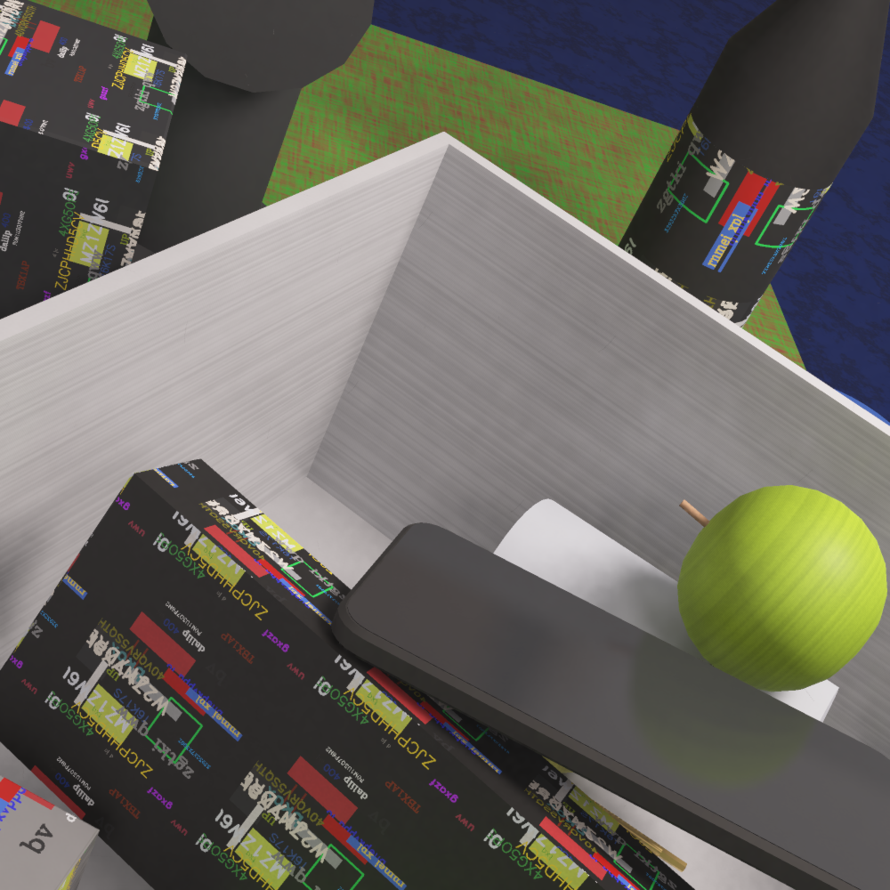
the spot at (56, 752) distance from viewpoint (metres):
0.39
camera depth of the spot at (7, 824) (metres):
0.37
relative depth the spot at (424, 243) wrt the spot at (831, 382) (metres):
-2.09
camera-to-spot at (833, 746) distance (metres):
0.40
